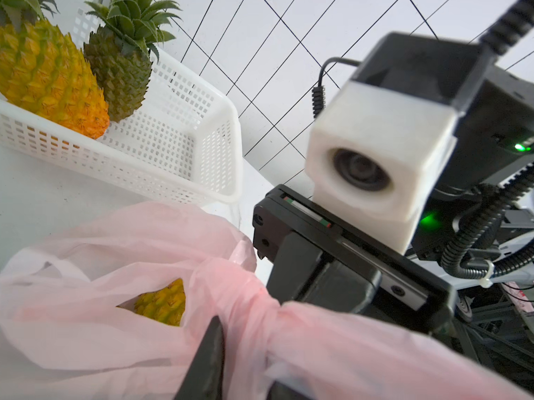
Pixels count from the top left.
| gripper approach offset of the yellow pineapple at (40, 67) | 0.20 meters. |
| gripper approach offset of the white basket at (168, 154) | 0.37 meters. |
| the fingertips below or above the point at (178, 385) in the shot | Above. |
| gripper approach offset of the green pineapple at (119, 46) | 0.30 meters. |
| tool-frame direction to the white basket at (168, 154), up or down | Down. |
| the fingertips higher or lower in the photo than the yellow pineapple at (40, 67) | Lower. |
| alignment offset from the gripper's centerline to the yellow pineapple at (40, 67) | Left by 0.20 meters and up by 0.09 meters. |
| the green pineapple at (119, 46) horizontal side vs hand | Left. |
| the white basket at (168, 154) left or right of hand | Left. |
